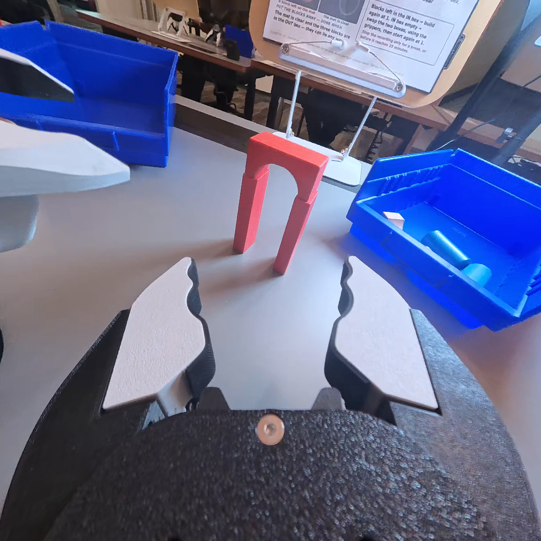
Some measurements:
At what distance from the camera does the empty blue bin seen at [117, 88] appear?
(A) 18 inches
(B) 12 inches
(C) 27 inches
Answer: (A) 18 inches
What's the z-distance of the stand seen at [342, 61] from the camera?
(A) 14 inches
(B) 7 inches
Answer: (A) 14 inches
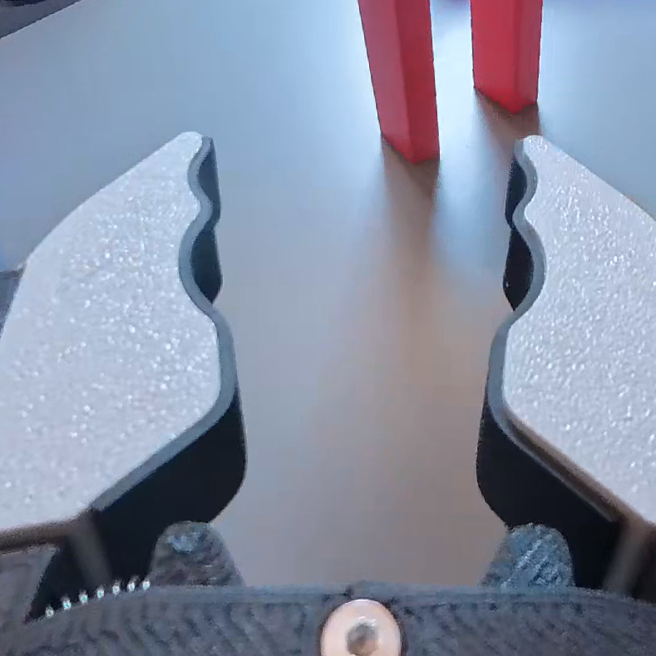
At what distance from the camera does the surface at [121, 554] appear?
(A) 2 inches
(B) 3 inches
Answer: (B) 3 inches
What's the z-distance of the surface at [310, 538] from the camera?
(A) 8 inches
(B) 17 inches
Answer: (A) 8 inches
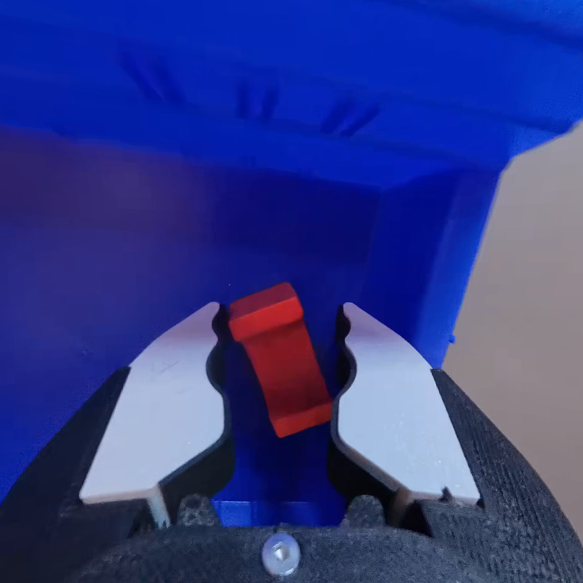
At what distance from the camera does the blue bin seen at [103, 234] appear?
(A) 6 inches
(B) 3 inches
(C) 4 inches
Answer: (A) 6 inches
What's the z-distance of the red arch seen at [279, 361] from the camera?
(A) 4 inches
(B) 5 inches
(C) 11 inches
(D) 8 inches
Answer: (B) 5 inches
